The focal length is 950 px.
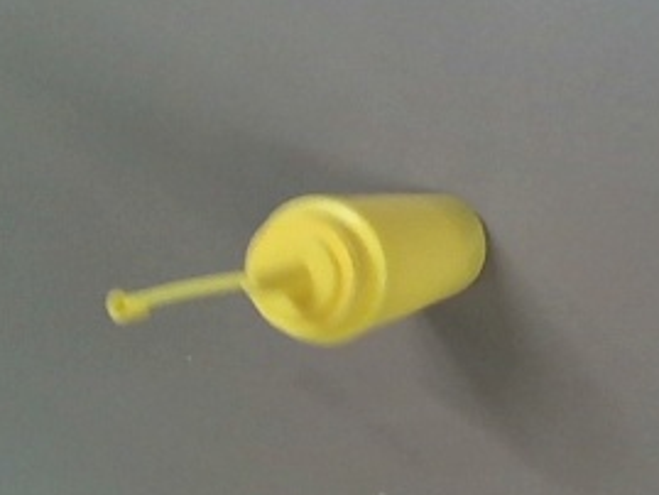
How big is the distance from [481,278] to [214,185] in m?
0.145

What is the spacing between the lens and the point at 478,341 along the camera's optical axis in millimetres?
431

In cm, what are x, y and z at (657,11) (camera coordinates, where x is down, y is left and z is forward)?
(-10.0, -13.9, 38.8)

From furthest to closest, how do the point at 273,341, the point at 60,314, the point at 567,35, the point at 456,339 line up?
the point at 60,314, the point at 273,341, the point at 456,339, the point at 567,35

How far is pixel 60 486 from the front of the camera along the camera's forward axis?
0.539 m

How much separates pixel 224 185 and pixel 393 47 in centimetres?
11.0

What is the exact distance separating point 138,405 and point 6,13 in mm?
221

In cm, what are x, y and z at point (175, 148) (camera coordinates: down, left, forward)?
(-5.0, 7.6, 49.3)

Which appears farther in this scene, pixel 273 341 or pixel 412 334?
pixel 273 341

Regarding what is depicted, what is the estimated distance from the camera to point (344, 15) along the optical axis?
44.9 centimetres

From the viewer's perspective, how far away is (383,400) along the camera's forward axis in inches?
17.86

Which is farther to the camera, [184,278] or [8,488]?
[8,488]

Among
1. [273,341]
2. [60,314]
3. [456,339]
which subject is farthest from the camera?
[60,314]

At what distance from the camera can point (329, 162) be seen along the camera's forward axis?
45.7 cm

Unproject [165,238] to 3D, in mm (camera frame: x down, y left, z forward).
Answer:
(-4, 82, 499)

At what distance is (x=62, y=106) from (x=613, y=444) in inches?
12.98

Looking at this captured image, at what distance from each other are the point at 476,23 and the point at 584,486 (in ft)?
0.700

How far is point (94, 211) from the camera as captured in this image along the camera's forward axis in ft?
1.694

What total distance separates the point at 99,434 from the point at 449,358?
204mm

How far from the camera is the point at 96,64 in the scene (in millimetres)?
510

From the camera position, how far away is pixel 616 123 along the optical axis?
15.68 inches

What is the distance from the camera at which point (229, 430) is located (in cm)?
49.1

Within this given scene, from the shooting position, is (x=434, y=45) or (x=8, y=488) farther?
(x=8, y=488)
